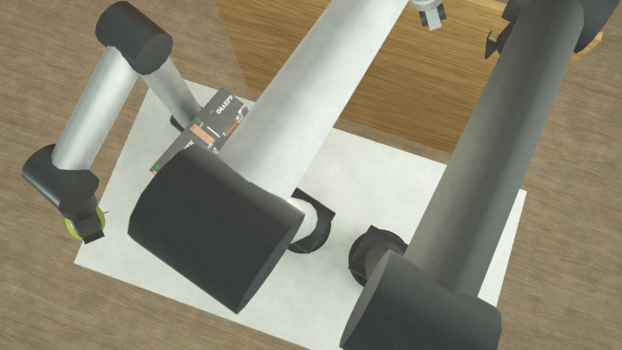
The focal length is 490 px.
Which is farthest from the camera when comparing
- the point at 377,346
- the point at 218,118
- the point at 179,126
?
the point at 179,126

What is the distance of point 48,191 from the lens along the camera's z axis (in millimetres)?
707

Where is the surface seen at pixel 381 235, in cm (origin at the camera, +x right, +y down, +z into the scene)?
(14.5, 12.5, 100.5)

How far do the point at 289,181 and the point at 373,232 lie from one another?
2.005 ft

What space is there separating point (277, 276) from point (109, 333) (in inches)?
46.69

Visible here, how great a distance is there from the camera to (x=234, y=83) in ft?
7.079

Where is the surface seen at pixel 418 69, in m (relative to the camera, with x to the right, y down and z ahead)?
(0.316, -0.312, 1.445)

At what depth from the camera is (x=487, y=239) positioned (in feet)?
1.566

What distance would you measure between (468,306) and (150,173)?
90.5cm

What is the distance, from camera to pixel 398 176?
1157 millimetres

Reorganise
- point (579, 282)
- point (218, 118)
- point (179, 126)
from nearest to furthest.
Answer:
point (218, 118)
point (179, 126)
point (579, 282)

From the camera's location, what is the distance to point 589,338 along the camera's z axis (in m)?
1.928

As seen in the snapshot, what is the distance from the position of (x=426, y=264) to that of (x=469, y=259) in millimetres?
41

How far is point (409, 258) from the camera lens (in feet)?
1.566

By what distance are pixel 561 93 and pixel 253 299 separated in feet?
5.620

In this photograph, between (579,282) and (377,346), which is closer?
(377,346)

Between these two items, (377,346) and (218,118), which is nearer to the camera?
(377,346)

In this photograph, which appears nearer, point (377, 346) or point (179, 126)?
point (377, 346)

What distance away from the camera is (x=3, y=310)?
1983mm

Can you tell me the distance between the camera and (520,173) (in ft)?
1.707

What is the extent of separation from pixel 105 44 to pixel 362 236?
0.656m

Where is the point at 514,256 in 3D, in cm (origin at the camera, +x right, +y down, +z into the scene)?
(82.7, 33.2, 199.4)

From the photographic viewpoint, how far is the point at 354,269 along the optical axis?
1.010m
